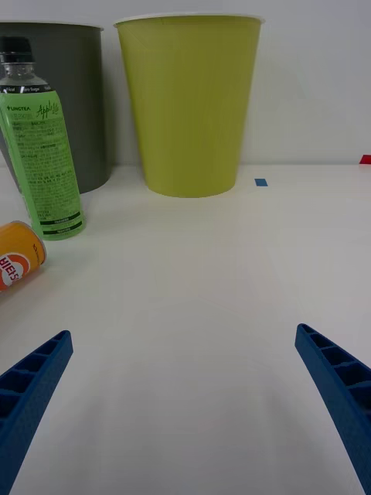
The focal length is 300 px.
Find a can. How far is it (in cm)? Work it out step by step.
Pixel: (17, 253)
Endpoints: (23, 222), (23, 278)
Size in the image = 278 - 222 = 56 px
Real size ≈ 5.4 cm
Depth = focal length * real size / size in the image = 300 * 5.4 / 56 = 28.9 cm
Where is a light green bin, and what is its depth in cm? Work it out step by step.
Pixel: (190, 101)
Endpoints: (188, 14), (188, 197)
Size in the image = 197 - 14 = 183 px
Real size ≈ 23.1 cm
Depth = focal length * real size / size in the image = 300 * 23.1 / 183 = 37.9 cm
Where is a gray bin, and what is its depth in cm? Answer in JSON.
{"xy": [73, 93], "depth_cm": 42.1}
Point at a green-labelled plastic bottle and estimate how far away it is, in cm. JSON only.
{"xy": [40, 147], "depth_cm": 30.8}
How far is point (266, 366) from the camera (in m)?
0.216
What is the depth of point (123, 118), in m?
0.577
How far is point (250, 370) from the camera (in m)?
0.214
